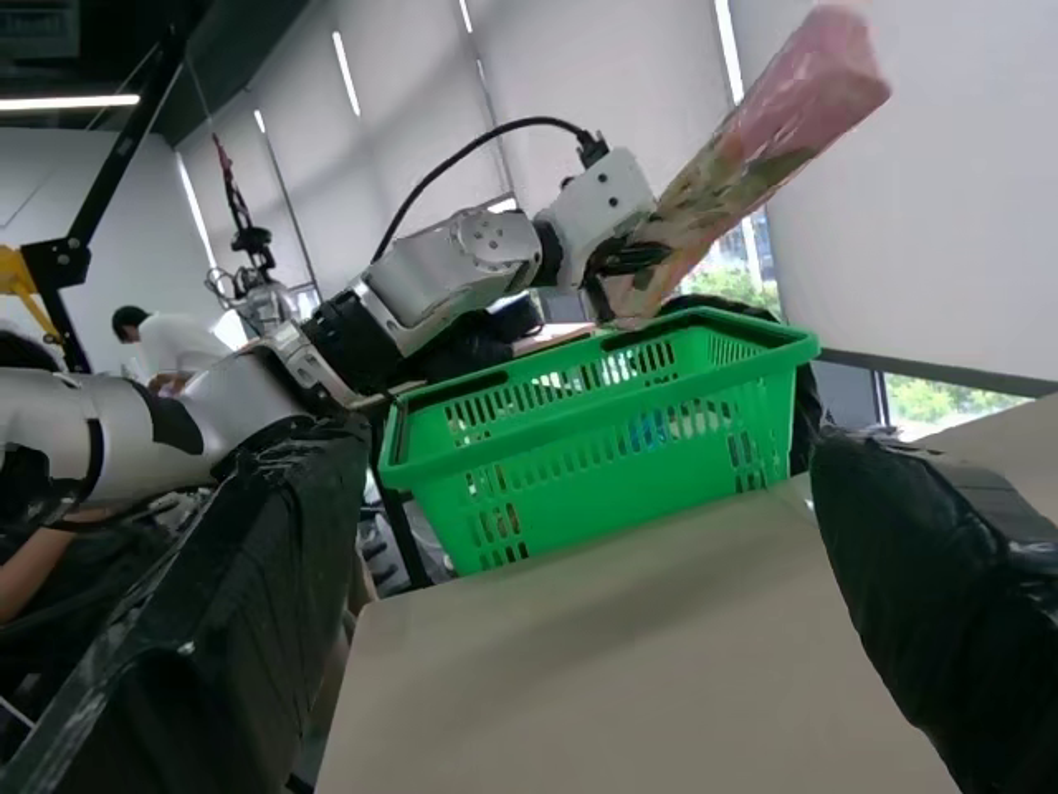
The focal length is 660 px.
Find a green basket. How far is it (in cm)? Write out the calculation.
Pixel: (567, 445)
Edges: (414, 491), (794, 377)
Span in the image = sqrt((794 - 414)^2 + (491 - 377)^2) = 397 px
True span ≈ 35.3 cm
Distance = focal length * true span / span in the image = 660 * 35.3 / 397 = 58.7 cm
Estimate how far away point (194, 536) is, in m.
0.07
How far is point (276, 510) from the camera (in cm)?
7.0
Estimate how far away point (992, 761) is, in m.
0.07
